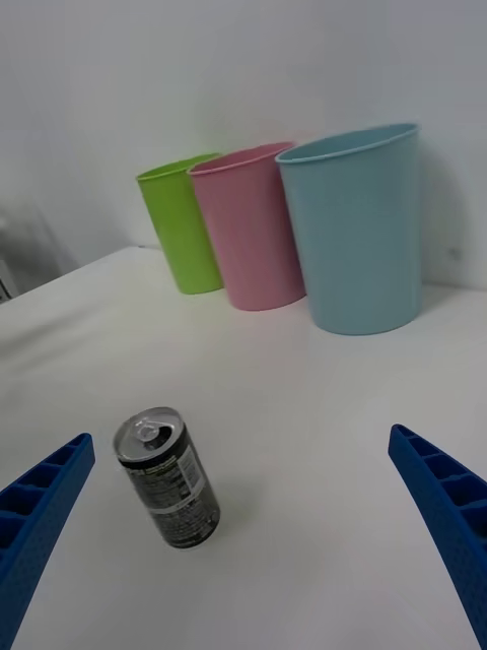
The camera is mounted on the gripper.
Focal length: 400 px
Checking: how far is the spot at x=375, y=446 from my camera right now? Use a full sentence.
Looking through the camera, the spot at x=375, y=446 is about 35.3 centimeters away.
Checking: how far is the spot at x=290, y=158 from my camera right now? Use a full sentence.
Looking through the camera, the spot at x=290, y=158 is about 51.3 centimeters away.
Checking: how far is the green bin at x=183, y=218 from my camera right now? Use a full sentence.
Looking through the camera, the green bin at x=183, y=218 is about 68.7 centimeters away.
Checking: how far is the light blue bin at x=359, y=235 from my camera right now? Use a full sentence.
Looking through the camera, the light blue bin at x=359, y=235 is about 44.3 centimeters away.
Checking: how far is the pink bin at x=249, y=229 from my camera right now? Use a full sentence.
Looking through the camera, the pink bin at x=249, y=229 is about 57.3 centimeters away.
Checking: how far is the small silver-grey aluminum can at x=167, y=477 from my camera right now? Use a full sentence.
Looking through the camera, the small silver-grey aluminum can at x=167, y=477 is about 27.4 centimeters away.
